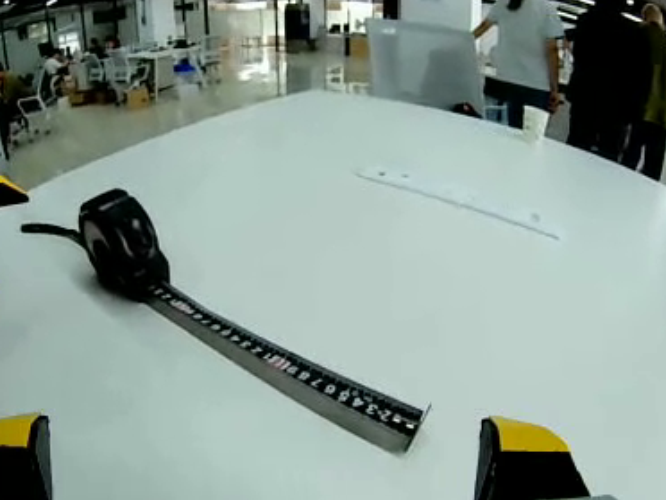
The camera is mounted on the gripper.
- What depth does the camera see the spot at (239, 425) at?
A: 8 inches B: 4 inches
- A
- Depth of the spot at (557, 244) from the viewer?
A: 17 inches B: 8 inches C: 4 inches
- A
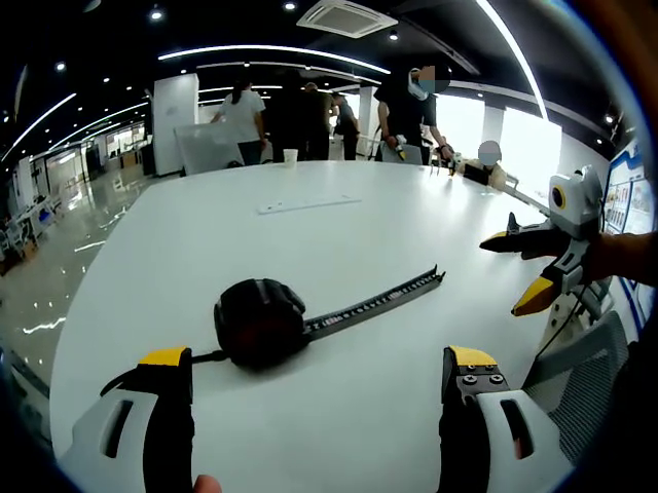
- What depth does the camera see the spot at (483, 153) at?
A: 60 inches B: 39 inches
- A
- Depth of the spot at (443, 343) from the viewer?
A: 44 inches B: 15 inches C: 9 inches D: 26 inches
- C
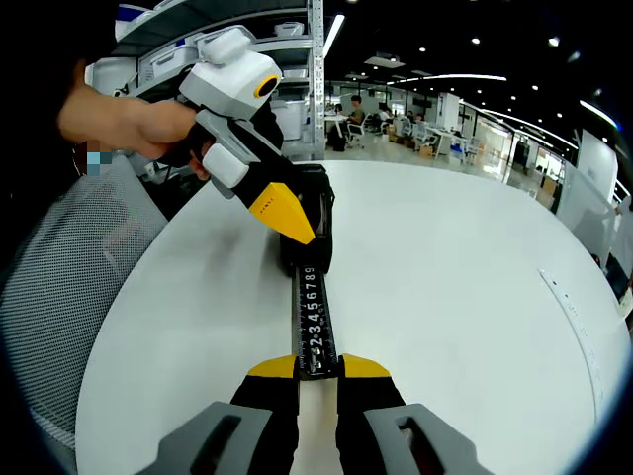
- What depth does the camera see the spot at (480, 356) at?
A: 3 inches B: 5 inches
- B
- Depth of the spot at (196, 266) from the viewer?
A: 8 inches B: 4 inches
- A
